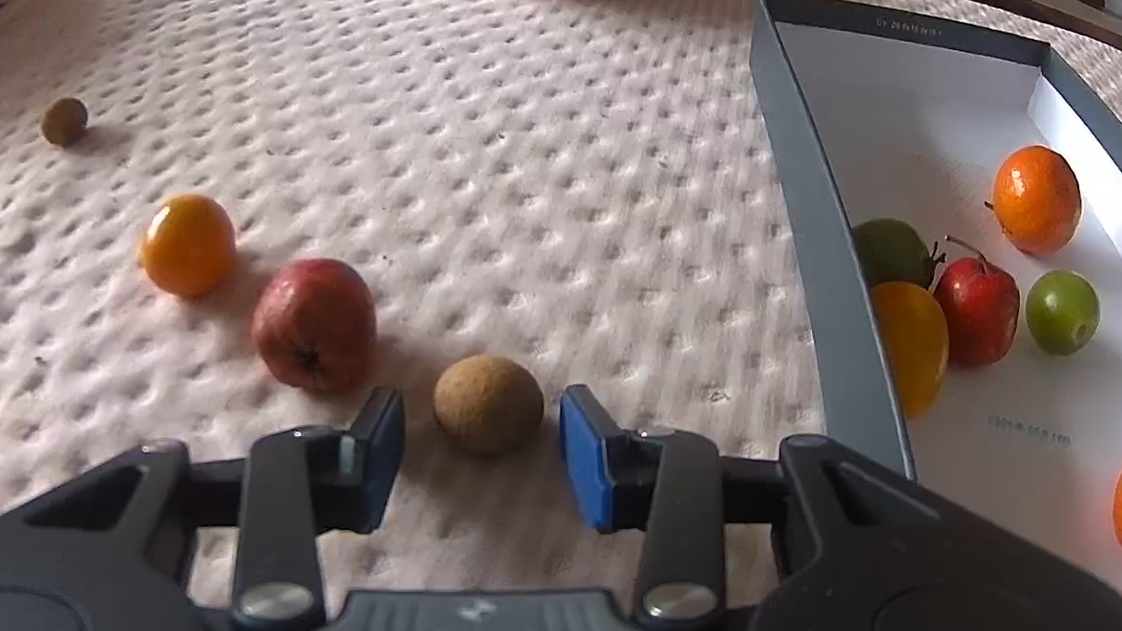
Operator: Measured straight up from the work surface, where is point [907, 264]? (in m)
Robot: around 0.025 m
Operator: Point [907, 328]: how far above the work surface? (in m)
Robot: around 0.033 m
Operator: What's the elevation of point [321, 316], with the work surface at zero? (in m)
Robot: around 0.026 m
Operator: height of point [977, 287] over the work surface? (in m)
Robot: around 0.031 m
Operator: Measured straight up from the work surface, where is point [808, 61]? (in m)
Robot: around 0.015 m
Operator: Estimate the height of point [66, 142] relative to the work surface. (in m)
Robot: around 0.000 m
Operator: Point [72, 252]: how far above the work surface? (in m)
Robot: around 0.000 m
